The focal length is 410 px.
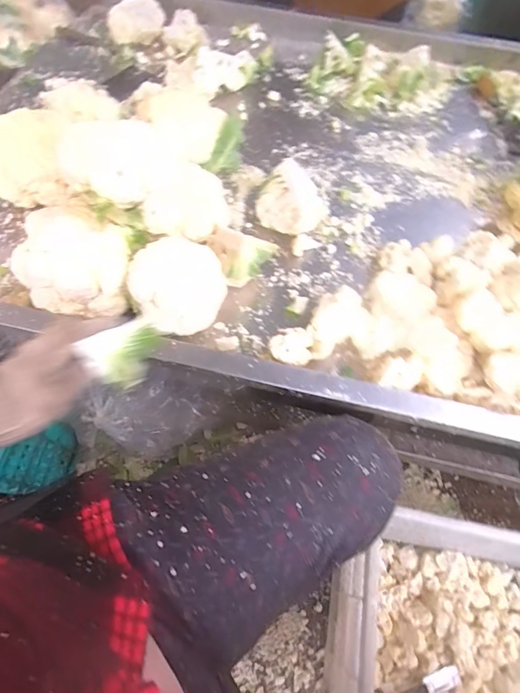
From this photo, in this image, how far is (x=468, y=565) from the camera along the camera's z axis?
30.70 inches

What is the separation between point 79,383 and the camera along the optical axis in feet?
1.347

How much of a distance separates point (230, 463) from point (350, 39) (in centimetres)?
108.0

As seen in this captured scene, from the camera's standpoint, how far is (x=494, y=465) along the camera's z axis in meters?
0.680

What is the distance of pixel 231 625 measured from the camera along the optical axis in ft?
1.230

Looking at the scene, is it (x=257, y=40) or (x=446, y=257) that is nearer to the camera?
(x=446, y=257)

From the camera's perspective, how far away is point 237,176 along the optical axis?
0.800 meters

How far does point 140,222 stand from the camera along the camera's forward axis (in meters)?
0.536

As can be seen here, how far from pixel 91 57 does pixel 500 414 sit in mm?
1150

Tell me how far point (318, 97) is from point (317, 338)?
0.700 m

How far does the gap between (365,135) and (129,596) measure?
3.067 ft

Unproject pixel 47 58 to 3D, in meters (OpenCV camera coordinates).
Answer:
(-0.501, -0.679, 0.962)

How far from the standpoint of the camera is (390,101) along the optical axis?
0.960m

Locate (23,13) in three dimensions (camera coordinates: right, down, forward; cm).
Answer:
(-66.9, -94.2, 115.6)

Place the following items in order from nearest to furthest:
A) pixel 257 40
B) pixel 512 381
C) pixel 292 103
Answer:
pixel 512 381 → pixel 292 103 → pixel 257 40

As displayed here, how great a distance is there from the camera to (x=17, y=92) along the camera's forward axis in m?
0.898

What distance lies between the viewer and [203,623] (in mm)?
351

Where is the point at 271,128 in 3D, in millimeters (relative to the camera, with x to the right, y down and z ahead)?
(26, -467, 876)

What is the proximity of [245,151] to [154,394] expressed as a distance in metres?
0.519

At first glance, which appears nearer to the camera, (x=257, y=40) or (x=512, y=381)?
(x=512, y=381)

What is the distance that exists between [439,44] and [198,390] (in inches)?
40.09

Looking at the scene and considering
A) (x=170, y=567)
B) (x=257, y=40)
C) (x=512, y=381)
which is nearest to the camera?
(x=170, y=567)
